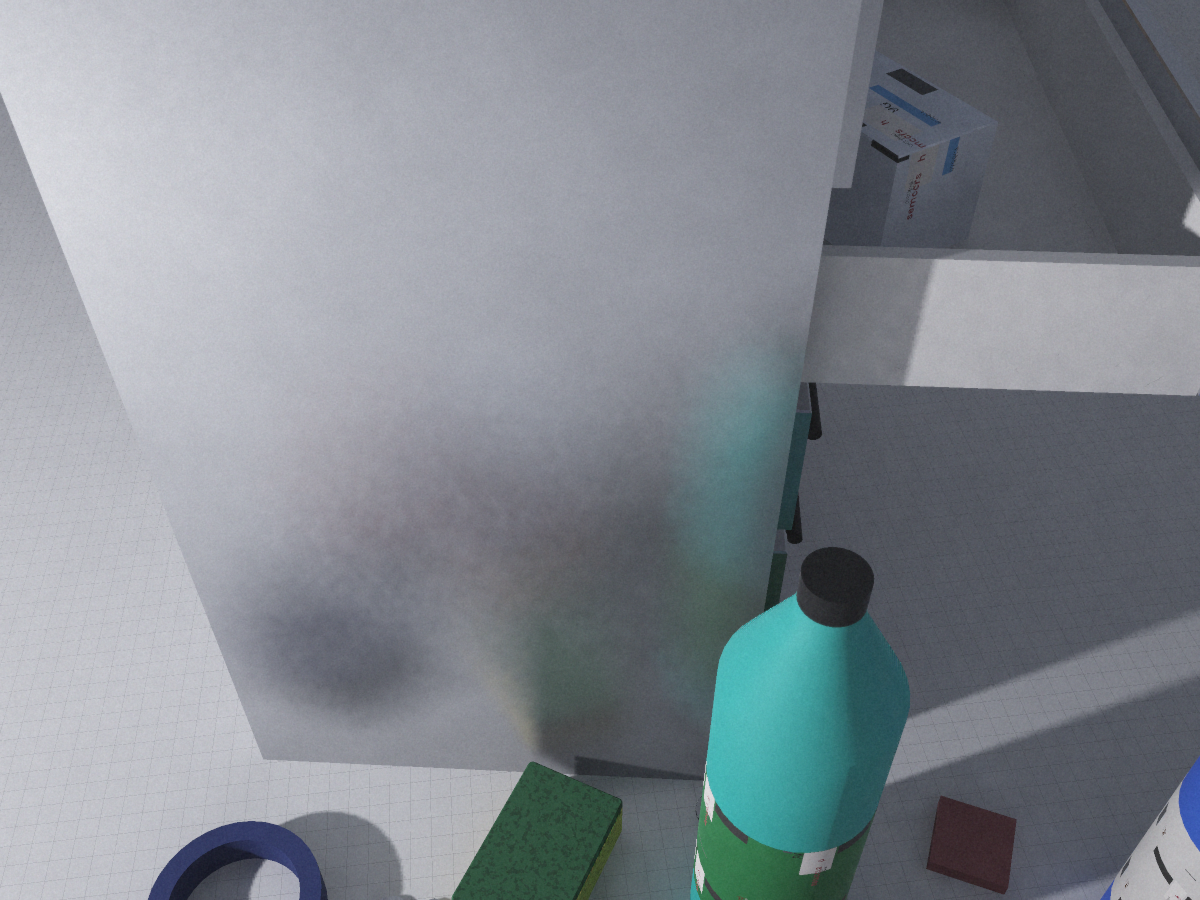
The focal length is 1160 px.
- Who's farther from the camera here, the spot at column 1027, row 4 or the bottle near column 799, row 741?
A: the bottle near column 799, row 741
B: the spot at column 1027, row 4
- B: the spot at column 1027, row 4
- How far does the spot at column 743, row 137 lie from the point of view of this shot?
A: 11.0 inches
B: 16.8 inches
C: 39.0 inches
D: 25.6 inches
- B: 16.8 inches
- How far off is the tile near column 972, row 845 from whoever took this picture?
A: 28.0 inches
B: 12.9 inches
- A: 28.0 inches
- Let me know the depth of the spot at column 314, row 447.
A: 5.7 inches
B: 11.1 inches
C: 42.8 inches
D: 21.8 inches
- D: 21.8 inches
